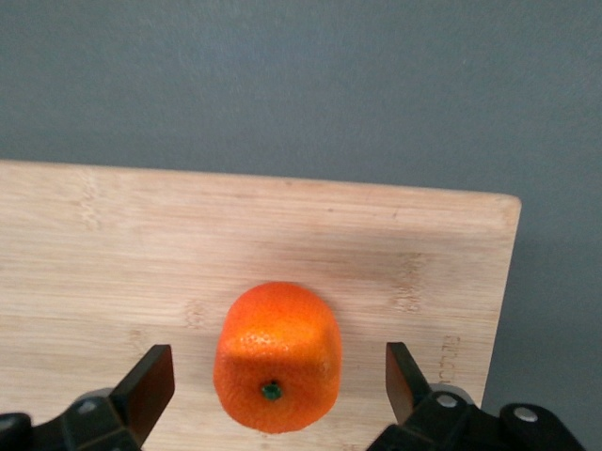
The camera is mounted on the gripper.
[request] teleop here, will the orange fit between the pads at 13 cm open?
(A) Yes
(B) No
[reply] A
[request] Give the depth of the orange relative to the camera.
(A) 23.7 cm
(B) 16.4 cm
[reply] B
